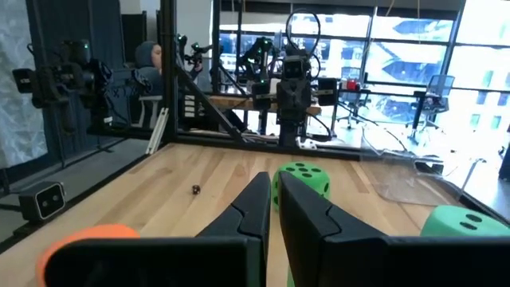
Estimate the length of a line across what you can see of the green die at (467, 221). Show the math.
Physical size ~ 8.5 cm
Edges: (426, 221), (497, 221)
Apparent size = 497 - 426 = 71 px
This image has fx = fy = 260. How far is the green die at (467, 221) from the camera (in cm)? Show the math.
Depth = focal length * physical size / apparent size = 260 * 8.5 / 71 = 31.1 cm
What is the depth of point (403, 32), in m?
4.204
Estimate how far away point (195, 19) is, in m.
4.061
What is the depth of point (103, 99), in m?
0.795
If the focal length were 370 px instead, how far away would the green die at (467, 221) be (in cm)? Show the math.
Depth = focal length * physical size / apparent size = 370 * 8.5 / 71 = 44.3 cm
